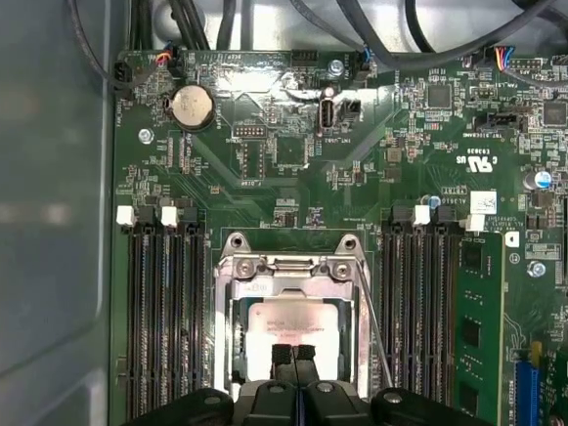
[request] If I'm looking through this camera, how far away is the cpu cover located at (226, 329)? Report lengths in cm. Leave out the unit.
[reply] 18.8
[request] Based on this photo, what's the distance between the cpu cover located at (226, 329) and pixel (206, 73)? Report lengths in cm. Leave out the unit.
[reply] 12.7
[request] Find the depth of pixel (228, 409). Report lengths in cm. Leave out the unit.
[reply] 10.5
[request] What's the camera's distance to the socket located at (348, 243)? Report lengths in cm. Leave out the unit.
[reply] 19.3
